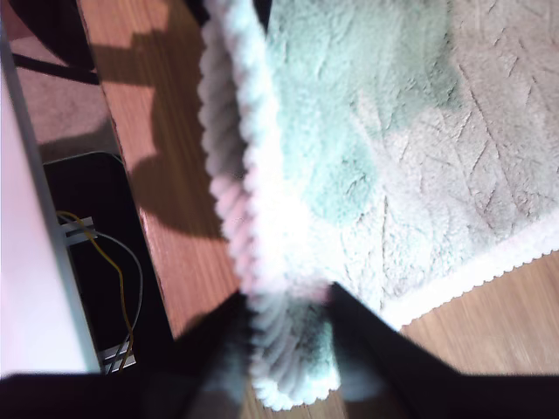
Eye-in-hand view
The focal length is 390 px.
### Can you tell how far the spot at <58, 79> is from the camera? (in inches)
35.9 inches

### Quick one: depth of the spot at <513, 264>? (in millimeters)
185 millimeters

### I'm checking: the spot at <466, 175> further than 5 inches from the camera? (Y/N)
Y

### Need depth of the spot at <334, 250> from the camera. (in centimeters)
16.1 centimeters

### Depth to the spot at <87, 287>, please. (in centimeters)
71.9 centimeters

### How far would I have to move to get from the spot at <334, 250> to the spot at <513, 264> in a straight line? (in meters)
0.089 meters

